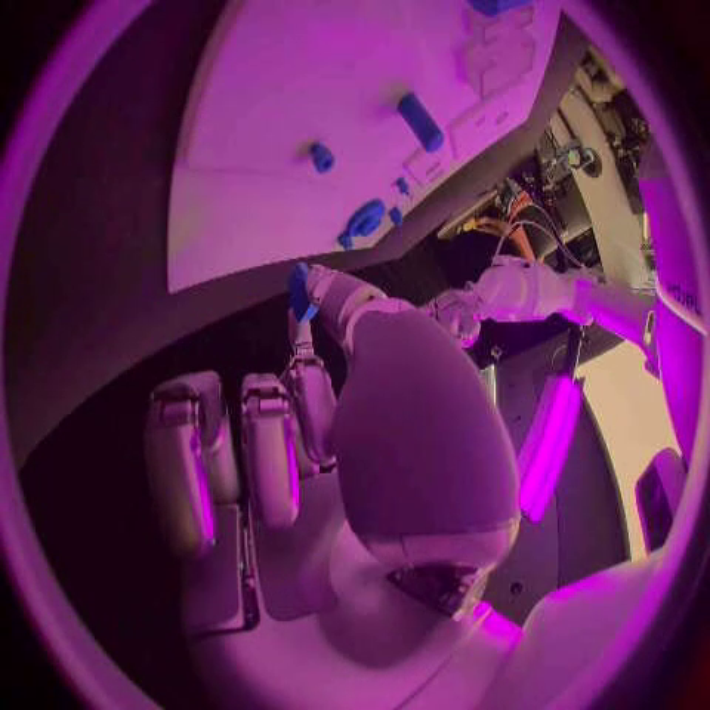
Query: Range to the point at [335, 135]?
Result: 101 millimetres
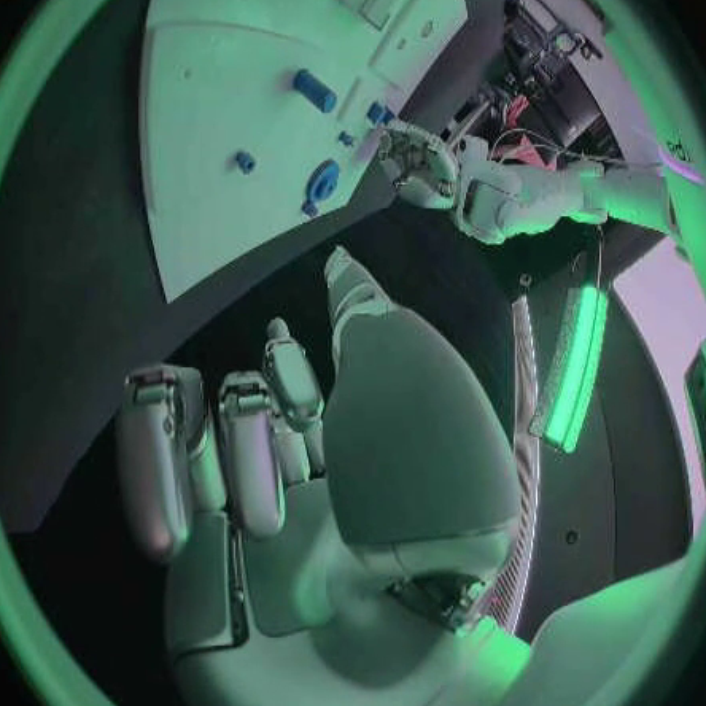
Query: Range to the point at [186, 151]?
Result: 93 millimetres
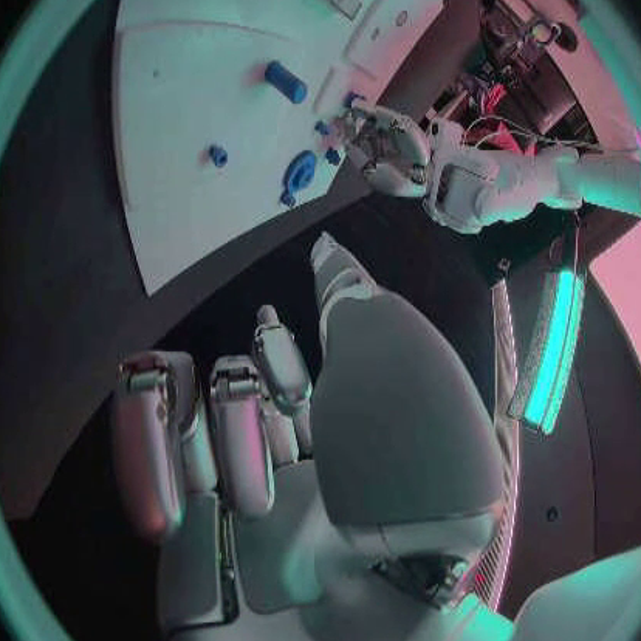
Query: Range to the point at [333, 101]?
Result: 213 millimetres
